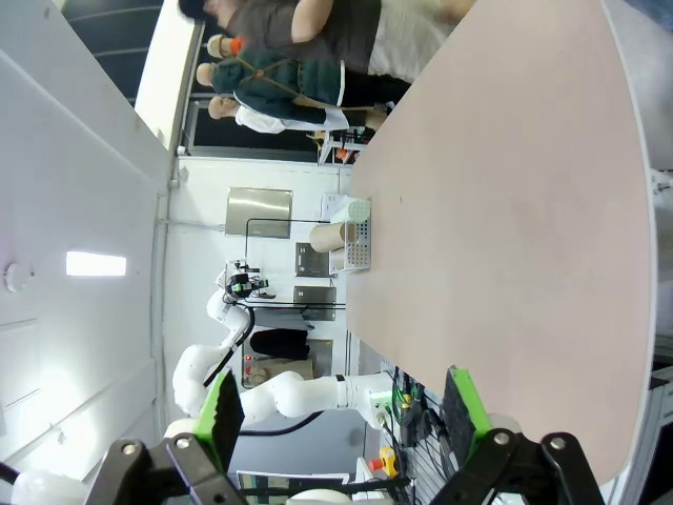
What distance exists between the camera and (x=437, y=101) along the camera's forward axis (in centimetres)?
61.7

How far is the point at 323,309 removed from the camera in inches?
175.73

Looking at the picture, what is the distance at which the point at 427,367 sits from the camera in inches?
25.05

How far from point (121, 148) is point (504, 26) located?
10.637ft

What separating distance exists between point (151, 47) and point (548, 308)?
214.35 inches

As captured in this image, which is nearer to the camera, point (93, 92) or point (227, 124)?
point (93, 92)

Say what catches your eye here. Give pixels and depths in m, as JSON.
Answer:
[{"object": "basket", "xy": [357, 258], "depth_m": 1.129}]

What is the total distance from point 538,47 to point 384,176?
0.62 metres

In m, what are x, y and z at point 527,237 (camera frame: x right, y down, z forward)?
(0.208, -0.033, 0.384)

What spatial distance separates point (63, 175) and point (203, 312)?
102.59 inches

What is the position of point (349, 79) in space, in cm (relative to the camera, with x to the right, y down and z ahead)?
(7.3, -112.4, 210.4)

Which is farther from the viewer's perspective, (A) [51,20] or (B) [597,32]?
(A) [51,20]

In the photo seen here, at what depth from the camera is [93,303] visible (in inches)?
99.57

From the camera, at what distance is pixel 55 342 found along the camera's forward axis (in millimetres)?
1957

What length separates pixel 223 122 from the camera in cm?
450.7

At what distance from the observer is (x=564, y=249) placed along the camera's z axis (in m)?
0.32

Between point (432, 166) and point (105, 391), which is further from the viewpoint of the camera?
point (105, 391)

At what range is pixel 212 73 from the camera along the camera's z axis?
6.476 ft
